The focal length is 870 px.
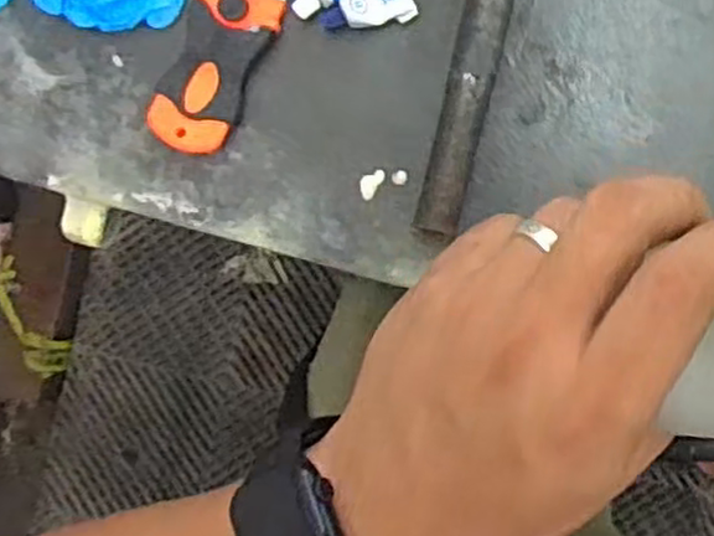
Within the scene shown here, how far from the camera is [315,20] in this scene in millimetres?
440

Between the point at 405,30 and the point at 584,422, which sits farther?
the point at 405,30

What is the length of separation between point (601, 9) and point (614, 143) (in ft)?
0.23

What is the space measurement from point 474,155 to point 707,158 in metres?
0.11

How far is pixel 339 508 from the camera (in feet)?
0.89

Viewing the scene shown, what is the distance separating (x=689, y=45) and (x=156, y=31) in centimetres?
27.3

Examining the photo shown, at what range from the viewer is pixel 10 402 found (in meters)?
1.43

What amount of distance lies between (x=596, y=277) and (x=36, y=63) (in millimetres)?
362

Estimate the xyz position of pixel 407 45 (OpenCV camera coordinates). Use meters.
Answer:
(0.026, -0.113, 0.433)

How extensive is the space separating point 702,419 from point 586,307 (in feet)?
0.17

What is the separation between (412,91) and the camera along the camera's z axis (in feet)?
1.42

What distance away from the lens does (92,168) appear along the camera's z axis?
0.48 meters

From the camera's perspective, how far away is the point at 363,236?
1.454ft

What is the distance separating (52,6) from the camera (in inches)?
18.52

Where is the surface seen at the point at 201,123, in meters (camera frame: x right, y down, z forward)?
(-0.077, -0.075, 0.456)

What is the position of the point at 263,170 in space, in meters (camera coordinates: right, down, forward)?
(-0.046, -0.051, 0.455)

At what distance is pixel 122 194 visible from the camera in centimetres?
47.3

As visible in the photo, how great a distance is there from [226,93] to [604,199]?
269mm

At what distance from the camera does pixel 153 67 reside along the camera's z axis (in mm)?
463
